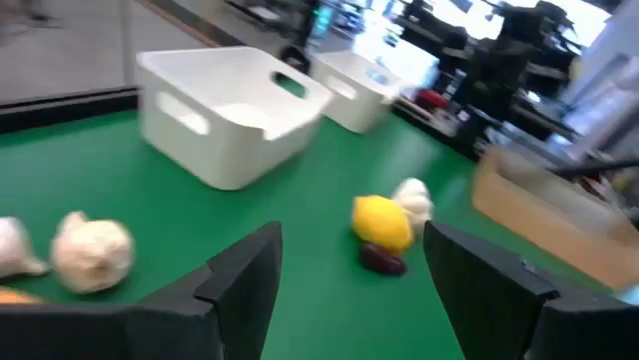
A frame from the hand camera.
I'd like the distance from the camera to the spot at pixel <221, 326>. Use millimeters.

Maybe 61 mm.

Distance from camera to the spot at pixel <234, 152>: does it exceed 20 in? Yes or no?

No

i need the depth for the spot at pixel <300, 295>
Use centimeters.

I'd estimate 26 cm.

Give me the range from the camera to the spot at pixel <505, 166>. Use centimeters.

About 62 cm from the camera.

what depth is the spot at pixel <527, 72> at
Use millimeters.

It's about 465 mm away.

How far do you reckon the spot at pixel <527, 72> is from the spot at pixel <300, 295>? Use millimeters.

That's roughly 452 mm.

